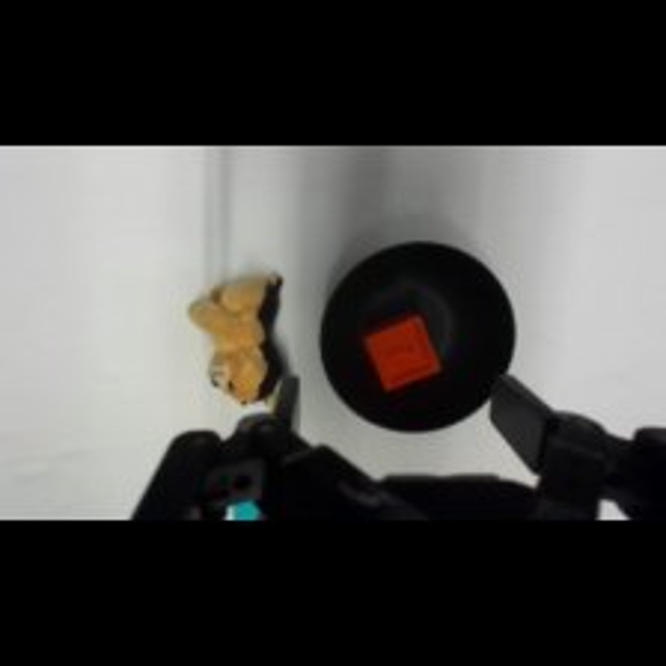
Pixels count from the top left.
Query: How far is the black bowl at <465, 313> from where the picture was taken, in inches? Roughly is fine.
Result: ~14 inches
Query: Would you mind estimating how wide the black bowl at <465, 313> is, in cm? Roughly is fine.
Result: ~18 centimetres
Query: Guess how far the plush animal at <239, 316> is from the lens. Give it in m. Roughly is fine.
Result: ~0.33 metres
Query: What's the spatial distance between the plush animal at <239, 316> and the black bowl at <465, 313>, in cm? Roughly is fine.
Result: ~22 centimetres
